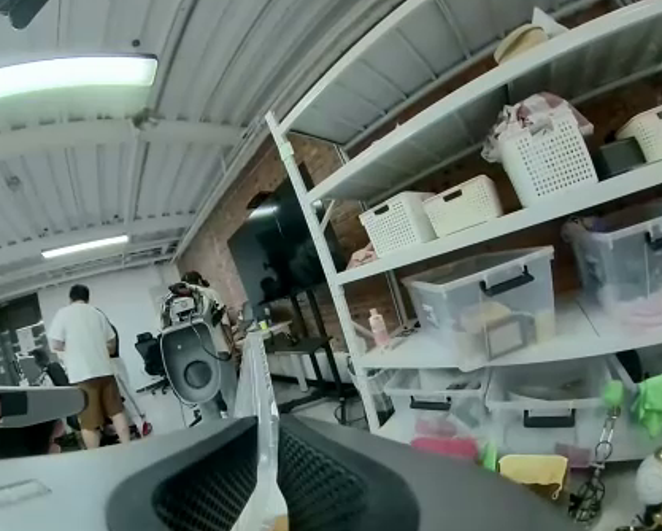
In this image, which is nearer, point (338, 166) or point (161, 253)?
point (338, 166)

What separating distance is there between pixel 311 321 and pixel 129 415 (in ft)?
7.747

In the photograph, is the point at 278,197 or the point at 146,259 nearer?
the point at 278,197

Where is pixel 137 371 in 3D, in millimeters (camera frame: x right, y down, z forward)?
(-3396, 1840, 3149)

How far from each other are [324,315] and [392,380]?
1069 mm

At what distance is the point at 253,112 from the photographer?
2.164 metres

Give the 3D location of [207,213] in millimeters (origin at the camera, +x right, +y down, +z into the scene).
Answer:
(-1620, -741, 2974)

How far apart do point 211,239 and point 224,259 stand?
1.386 ft

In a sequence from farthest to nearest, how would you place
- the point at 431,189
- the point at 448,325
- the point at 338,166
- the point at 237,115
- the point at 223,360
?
the point at 237,115, the point at 338,166, the point at 431,189, the point at 223,360, the point at 448,325

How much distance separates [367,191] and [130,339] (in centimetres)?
450.6

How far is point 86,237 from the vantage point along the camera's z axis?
2237mm

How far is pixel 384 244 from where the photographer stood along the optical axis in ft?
3.453

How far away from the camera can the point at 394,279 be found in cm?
153.7

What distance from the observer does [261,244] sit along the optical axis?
177.7 centimetres

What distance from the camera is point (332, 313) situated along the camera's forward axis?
197.8 centimetres

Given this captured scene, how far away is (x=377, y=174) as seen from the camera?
3.712 ft

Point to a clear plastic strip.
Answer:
(267, 452)

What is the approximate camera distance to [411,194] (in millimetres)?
970
